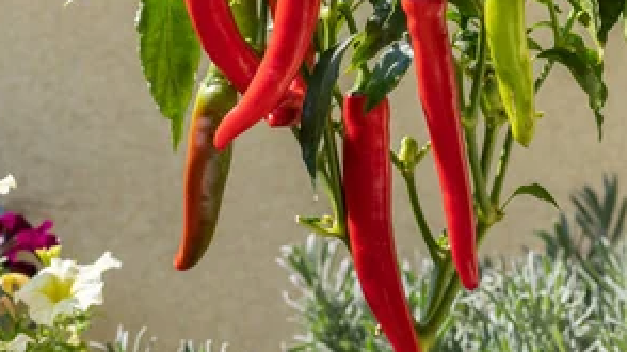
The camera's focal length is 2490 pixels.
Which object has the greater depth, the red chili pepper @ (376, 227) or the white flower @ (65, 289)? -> The white flower sits farther back.
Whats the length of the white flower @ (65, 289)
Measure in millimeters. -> Around 51 mm long.
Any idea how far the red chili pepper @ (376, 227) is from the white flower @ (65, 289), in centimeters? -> Best guess: 30 cm.
